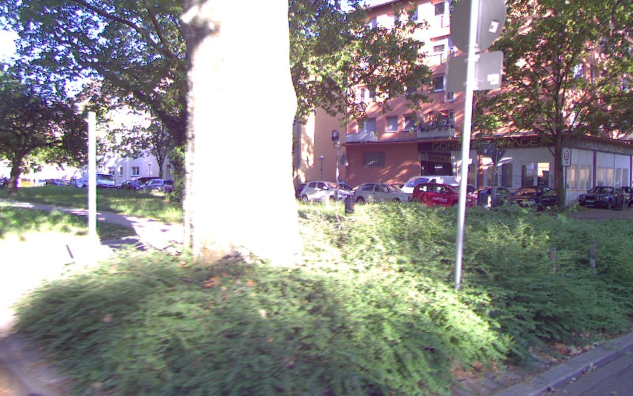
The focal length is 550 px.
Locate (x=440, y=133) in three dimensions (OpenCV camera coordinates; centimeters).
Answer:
(926, -463, 4200)

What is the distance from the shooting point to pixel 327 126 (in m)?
56.7

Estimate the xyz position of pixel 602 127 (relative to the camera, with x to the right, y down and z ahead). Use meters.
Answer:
(19.04, -4.57, 38.09)

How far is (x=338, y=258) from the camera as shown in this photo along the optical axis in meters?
5.32

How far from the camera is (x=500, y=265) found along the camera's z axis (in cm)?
586

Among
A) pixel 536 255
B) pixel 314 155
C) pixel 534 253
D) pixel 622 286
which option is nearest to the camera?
pixel 534 253

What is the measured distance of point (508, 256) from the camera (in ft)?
19.9

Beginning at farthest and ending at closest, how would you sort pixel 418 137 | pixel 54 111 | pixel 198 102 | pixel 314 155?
pixel 314 155
pixel 418 137
pixel 54 111
pixel 198 102

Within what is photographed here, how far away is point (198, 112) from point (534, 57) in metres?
30.3

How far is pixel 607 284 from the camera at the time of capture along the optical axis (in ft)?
22.0

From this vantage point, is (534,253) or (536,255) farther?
(536,255)

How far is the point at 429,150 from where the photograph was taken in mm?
45450

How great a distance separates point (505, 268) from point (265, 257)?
99.0 inches

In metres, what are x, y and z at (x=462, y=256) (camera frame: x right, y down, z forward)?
(1.37, 0.53, 5.30)

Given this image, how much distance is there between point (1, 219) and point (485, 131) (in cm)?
2866

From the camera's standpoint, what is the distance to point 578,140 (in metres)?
31.4

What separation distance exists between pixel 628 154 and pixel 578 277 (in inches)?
1751

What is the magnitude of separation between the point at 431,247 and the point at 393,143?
133 ft

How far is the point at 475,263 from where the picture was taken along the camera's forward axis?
5.98 m

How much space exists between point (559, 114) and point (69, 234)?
26659mm

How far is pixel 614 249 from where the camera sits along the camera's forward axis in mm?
6954

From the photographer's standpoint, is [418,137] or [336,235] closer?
[336,235]

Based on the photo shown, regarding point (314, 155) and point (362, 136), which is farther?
point (314, 155)
